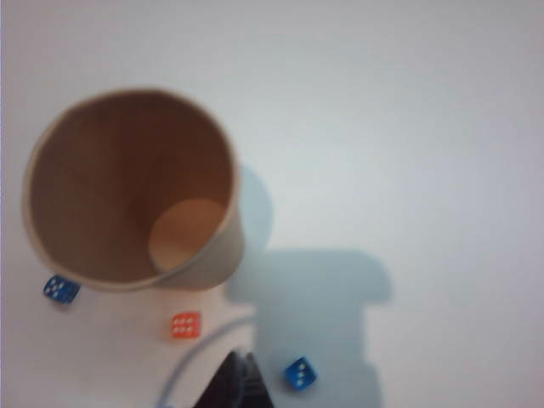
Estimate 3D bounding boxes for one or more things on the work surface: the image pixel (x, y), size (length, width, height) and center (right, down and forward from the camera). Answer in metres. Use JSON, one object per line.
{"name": "beige cup", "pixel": [130, 189], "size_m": [0.074, 0.069, 0.092], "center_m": [-0.045, 0.007, 0.173]}

